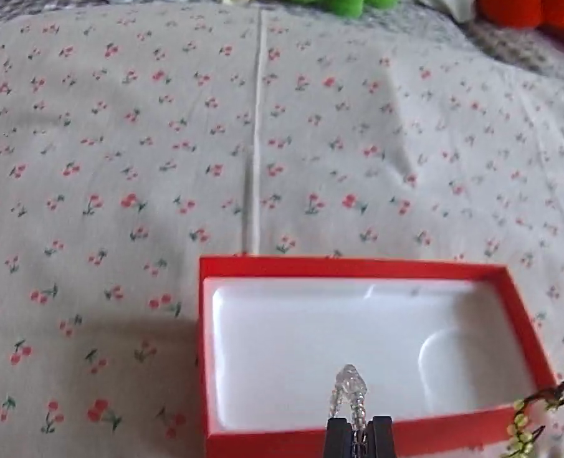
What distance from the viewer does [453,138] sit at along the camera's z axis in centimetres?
42.5

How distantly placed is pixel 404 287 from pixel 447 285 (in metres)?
0.028

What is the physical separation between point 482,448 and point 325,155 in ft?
0.838

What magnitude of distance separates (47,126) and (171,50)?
0.136 meters

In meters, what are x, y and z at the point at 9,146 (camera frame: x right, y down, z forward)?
(-0.240, -0.081, 0.348)

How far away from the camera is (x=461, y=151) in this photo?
16.42 inches

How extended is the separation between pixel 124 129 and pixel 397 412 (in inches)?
12.21

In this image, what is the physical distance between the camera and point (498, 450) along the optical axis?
0.224 metres

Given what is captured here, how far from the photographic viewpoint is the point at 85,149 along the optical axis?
35.1 centimetres

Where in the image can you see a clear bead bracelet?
(351, 384)

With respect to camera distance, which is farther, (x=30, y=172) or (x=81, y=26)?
(x=81, y=26)

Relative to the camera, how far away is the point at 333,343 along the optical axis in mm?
227

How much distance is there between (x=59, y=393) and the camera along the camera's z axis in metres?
0.215

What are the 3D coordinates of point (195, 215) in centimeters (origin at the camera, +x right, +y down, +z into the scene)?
(-6.0, -1.0, 31.5)

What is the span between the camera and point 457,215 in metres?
0.346

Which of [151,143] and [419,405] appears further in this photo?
[151,143]

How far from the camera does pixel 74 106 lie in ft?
1.235

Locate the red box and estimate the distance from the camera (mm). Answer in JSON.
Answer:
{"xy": [301, 449], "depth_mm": 182}

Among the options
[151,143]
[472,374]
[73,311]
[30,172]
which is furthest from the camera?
[151,143]
